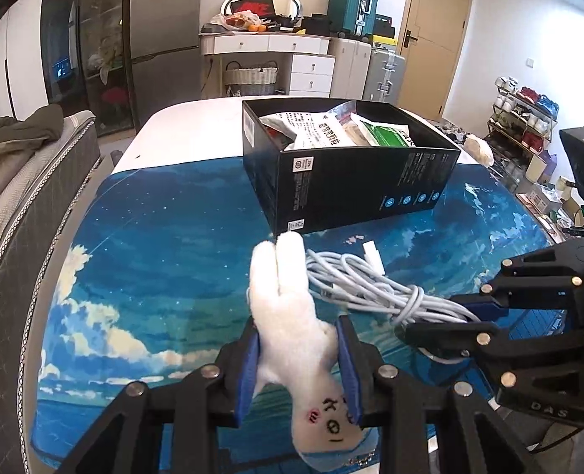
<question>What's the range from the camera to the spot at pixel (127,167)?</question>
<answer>~0.252m</answer>
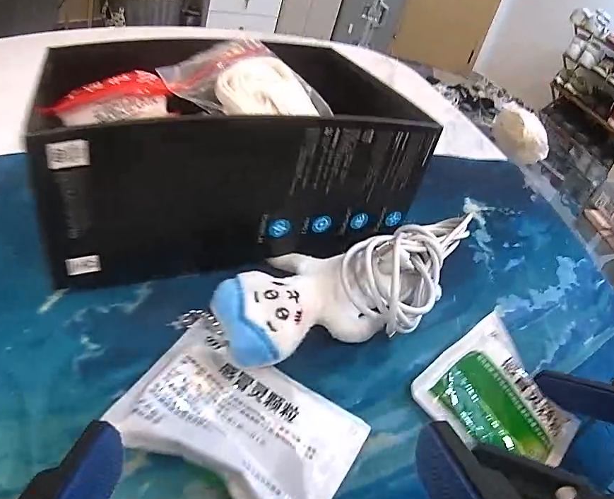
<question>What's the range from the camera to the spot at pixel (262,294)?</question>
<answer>~0.149m</answer>
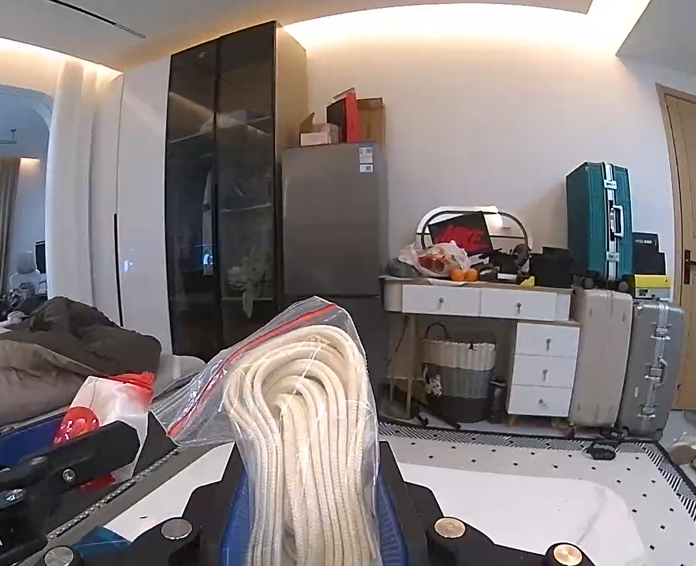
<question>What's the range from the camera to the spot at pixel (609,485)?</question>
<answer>~1.199m</answer>
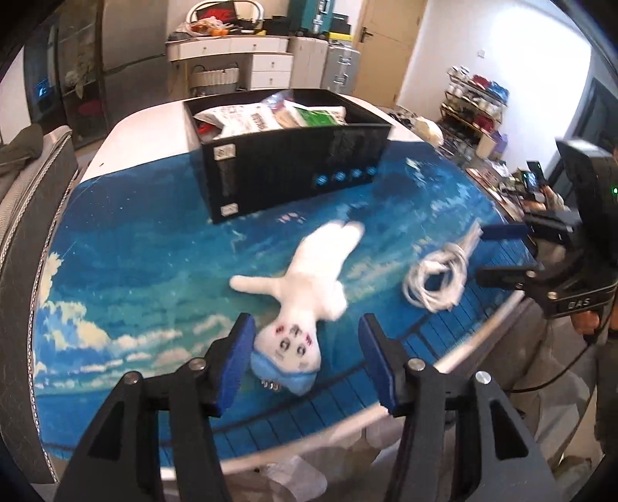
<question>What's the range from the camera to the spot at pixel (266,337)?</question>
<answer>~0.109m</answer>
